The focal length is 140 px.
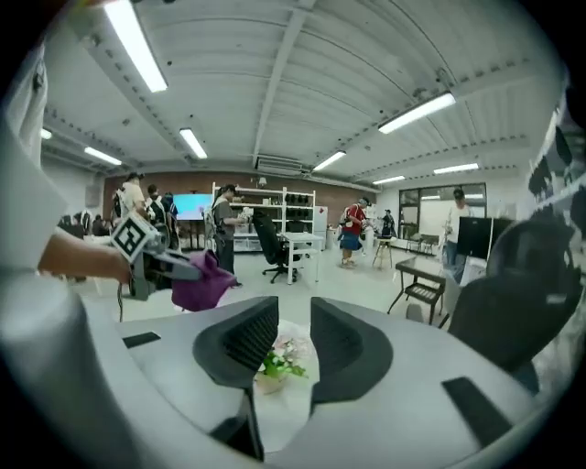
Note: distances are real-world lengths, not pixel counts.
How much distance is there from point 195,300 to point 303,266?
115.36 inches

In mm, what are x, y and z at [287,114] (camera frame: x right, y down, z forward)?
(-113, -1969, 2009)

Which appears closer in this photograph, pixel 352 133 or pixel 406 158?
pixel 352 133

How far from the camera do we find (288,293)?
1909mm

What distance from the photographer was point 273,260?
2.283 m

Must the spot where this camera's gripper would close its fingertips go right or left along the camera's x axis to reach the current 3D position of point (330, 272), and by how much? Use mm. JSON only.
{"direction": "right", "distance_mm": 744}

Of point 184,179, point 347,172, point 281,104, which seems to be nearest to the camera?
point 281,104

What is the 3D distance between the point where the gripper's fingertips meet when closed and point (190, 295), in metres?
0.233

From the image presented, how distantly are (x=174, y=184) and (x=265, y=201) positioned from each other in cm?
310.1

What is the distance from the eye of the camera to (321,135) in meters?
2.591

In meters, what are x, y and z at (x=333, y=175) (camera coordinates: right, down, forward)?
(1.453, -1.978, 4.864)

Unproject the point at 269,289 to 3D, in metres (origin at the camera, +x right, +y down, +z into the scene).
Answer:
(-0.383, 0.928, 2.021)

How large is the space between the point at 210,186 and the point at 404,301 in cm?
538.4

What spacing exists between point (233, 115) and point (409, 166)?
4.308m

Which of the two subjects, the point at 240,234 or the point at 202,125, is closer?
the point at 202,125

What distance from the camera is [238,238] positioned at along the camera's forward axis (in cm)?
375.4

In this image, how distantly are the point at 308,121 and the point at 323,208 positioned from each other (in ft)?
8.935

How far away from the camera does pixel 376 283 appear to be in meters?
2.148

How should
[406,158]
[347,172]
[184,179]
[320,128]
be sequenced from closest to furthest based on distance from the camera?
[320,128], [406,158], [184,179], [347,172]

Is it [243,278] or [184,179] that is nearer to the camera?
[243,278]

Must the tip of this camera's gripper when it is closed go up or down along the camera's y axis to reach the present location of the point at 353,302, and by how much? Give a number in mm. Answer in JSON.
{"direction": "down", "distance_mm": 946}

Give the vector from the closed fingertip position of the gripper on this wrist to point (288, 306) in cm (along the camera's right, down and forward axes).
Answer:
(-6.4, 92.5, 150.8)

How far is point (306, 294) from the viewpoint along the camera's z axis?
6.214 feet

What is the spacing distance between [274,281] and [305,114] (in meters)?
2.917

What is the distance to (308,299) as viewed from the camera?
1784mm

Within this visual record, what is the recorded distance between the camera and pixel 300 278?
2.434m

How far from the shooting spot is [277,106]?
1.805 meters
